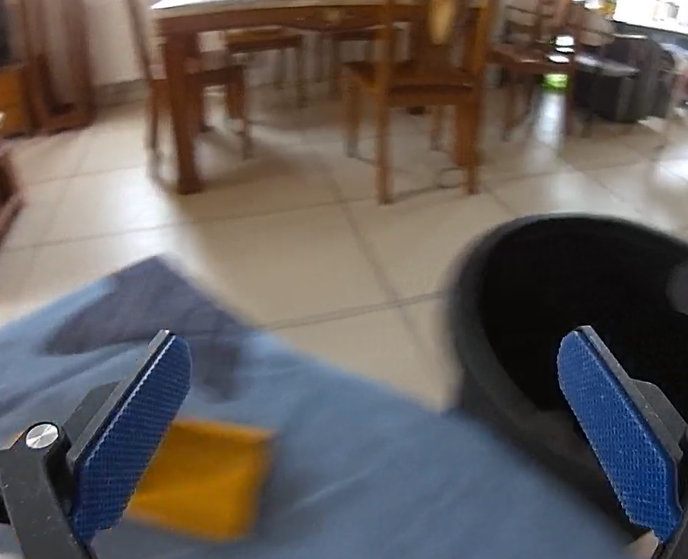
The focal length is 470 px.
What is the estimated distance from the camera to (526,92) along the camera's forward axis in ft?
8.601

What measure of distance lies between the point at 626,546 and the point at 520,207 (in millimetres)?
1769

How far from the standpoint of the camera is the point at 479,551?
0.177 meters

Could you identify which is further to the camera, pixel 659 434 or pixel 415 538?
pixel 415 538

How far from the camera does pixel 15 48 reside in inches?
90.02

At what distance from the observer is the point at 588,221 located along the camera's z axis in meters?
0.366

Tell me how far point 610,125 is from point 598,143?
0.412 metres

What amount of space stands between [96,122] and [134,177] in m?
1.030

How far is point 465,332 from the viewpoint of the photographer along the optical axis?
0.272 m

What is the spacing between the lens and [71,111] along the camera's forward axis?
2.600m

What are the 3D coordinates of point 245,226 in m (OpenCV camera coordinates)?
(-0.365, -0.190, 1.709)

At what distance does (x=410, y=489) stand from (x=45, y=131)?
3.246 meters

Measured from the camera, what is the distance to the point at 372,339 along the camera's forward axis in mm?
1273

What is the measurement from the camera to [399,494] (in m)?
0.202

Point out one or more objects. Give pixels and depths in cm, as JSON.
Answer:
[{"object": "blue cloth-covered table", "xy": [367, 538], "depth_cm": 18.6}, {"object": "flat yellow wrapper", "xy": [208, 485], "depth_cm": 19.6}]

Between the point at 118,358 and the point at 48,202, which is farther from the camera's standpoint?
the point at 48,202

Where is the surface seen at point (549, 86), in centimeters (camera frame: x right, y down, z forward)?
(144.5, -132.5, 286.5)

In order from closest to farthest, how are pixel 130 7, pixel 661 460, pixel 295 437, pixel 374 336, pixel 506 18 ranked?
pixel 661 460, pixel 295 437, pixel 374 336, pixel 130 7, pixel 506 18
